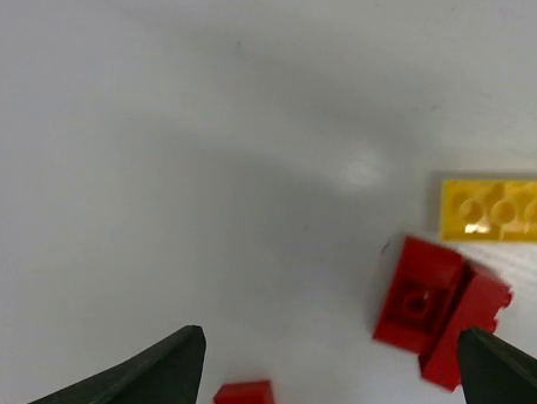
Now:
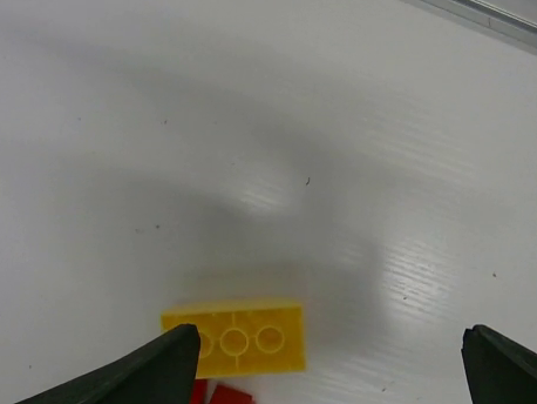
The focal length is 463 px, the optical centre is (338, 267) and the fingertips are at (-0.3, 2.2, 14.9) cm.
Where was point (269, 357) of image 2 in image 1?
[535, 229]
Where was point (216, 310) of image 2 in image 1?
[492, 182]
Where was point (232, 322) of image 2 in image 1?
[505, 194]
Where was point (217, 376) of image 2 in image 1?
[483, 244]
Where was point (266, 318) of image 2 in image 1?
out of view
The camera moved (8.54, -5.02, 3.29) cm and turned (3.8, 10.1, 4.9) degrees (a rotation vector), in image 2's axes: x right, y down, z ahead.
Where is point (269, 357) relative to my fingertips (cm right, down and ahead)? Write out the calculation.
Same point in image 1: (535, 229)
Lens distortion: small
Corrected for the turn = (535, 229) rotated by (-3.8, -10.1, -4.9) degrees = (442, 249)
Shift in x = 442 − 269 = 173 px
Pixels from centre = 442 − 338 = 104 px
Depth = (focal length × move right − pixels from centre × move ahead) / shift = (463 × 8.54 − 104 × 3.29) / 173 = (3954.02 − 342.16) / 173 = 3611.86 / 173 = 20.9 cm
Right of the camera = (x − centre x) × depth / focal length = (269 − 338) × 20.9 / 463 = -3.1 cm
Down from the camera = (y − centre y) × depth / focal length = (357 − 267) × 20.9 / 463 = 4.1 cm
From the fingertips = (right, down, depth) − fingertips = (-3.1, 4.1, 20.9) − (-0.3, 2.2, 14.9) = (-2.8, 1.9, 6.0) cm
Would closing now pinch that exact spot? no
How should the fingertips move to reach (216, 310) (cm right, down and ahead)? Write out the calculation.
Same point in image 1: (492, 182)
Lens distortion: small
Corrected for the turn = (492, 182) rotated by (-3.8, -10.1, -4.9) degrees = (398, 207)
Shift in x = 398 − 216 = 182 px
Pixels from centre = 398 − 338 = 60 px
Depth = (focal length × move right − pixels from centre × move ahead) / shift = (463 × 8.54 − 60 × 3.29) / 182 = (3954.02 − 197.4) / 182 = 3756.62 / 182 = 20.6 cm
Right of the camera = (x − centre x) × depth / focal length = (216 − 338) × 20.6 / 463 = -5.4 cm
Down from the camera = (y − centre y) × depth / focal length = (310 − 267) × 20.6 / 463 = 1.9 cm
From the fingertips = (right, down, depth) − fingertips = (-5.4, 1.9, 20.6) − (-0.3, 2.2, 14.9) = (-5.1, -0.3, 5.7) cm
Would closing now pinch that exact spot? no
